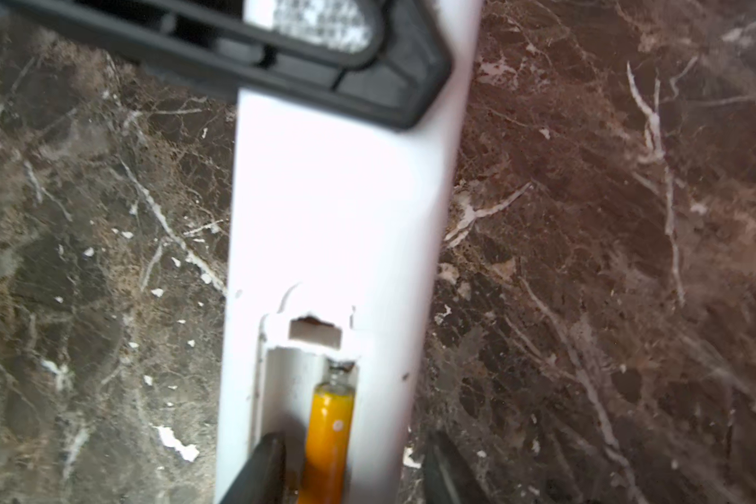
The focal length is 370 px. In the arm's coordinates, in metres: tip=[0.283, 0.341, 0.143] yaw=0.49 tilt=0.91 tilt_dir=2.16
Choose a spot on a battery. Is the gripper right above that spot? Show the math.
Battery: at (320, 493)
Where the gripper would land: (347, 453)
Gap right in the image ≈ -0.006 m
Gap up in the image ≈ -0.007 m
Image right, in the arm's axes = (cos(yaw), sin(yaw)) = (cos(0.49), sin(0.49)) = (0.882, 0.471)
Image up, in the arm's axes = (-sin(yaw), cos(yaw)) = (-0.471, 0.882)
Move = gap right × image right + gap up × image up = -0.006 × (0.882, 0.471) + (-0.007) × (-0.471, 0.882) = (-0.002, -0.009) m
New position = tip + move = (0.283, 0.341) + (-0.002, -0.009) = (0.281, 0.332) m
Distance to move = √((-0.002)² + (-0.009)²) = 0.009 m
Lined up (within 0.02 m)? 0.009 < 0.02, so yes
